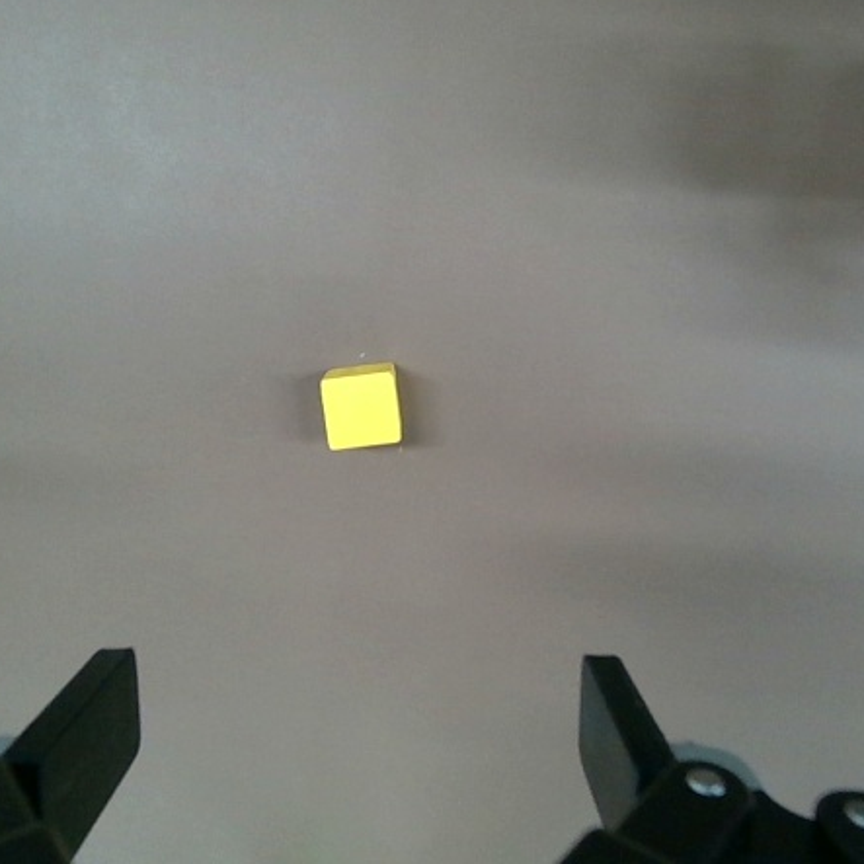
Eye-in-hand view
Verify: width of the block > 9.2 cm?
No

